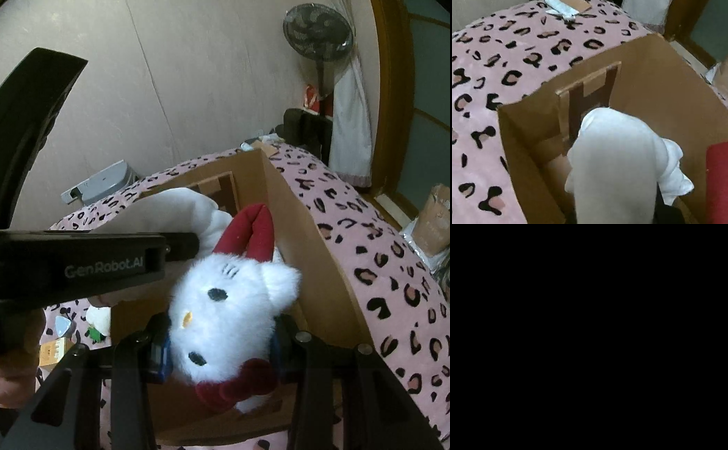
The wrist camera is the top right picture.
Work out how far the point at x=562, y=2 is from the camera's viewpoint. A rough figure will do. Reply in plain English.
Relative to the camera, the point at x=562, y=2 sits at a depth of 0.49 metres.

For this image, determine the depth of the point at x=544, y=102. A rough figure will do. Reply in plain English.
From the viewpoint of this photo, the point at x=544, y=102 is 0.15 metres away.

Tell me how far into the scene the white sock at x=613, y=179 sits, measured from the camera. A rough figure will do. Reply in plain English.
From the lens, the white sock at x=613, y=179 is about 0.09 metres away.

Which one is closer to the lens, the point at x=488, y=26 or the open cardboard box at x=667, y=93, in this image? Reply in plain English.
In this photo, of the point at x=488, y=26 and the open cardboard box at x=667, y=93, the one closer to the camera is the open cardboard box at x=667, y=93.

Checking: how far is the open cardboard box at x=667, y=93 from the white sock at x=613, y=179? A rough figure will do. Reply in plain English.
From the open cardboard box at x=667, y=93 to the white sock at x=613, y=179 it is 0.13 metres.

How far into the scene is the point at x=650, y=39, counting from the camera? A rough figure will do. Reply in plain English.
The point at x=650, y=39 is at a depth of 0.17 metres.

